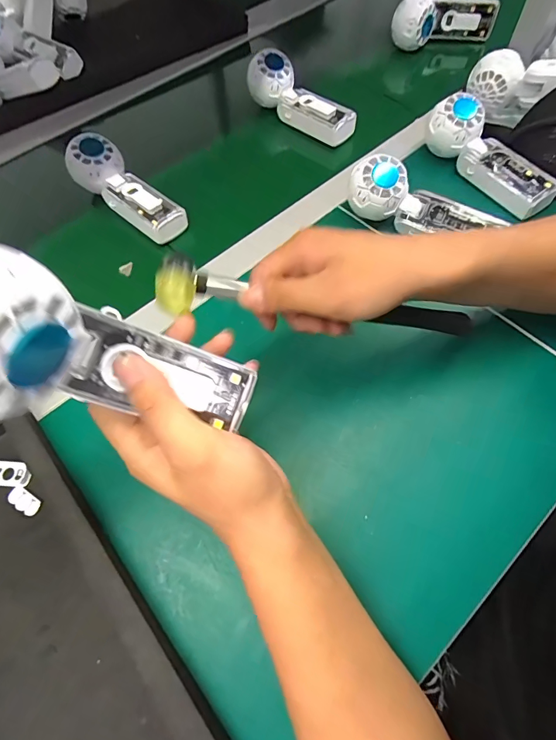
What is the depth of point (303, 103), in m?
0.494
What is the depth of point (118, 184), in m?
0.429
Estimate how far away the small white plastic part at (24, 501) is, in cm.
30.3
